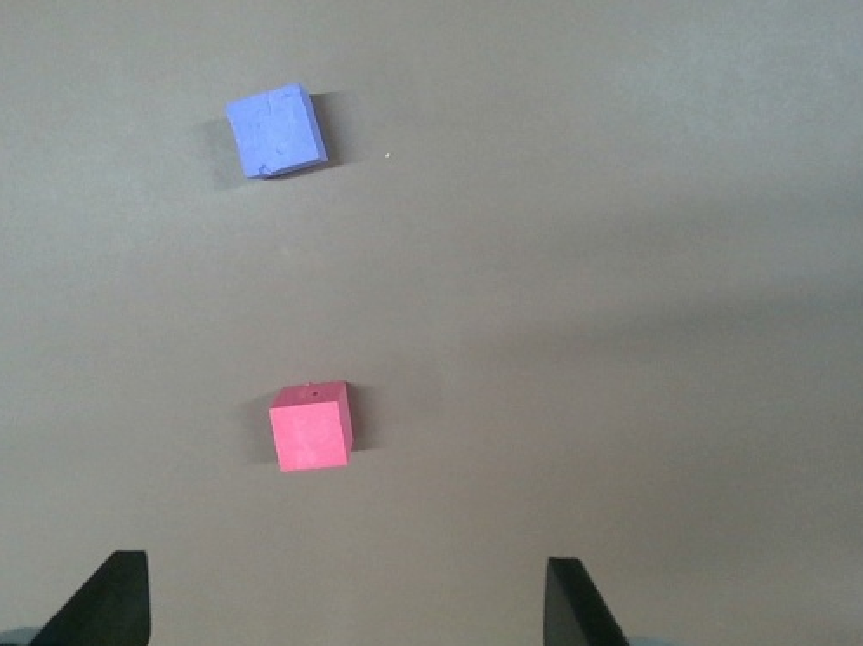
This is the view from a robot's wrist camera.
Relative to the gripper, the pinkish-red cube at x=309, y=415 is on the left.
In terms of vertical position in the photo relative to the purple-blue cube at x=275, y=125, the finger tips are further down.
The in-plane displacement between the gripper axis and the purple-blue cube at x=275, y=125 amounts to 8.0 cm to the left and 19.7 cm up.
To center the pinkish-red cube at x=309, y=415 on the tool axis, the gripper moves 6.0 cm to the left and 3.8 cm down.
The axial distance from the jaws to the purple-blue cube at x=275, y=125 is 37.7 cm.
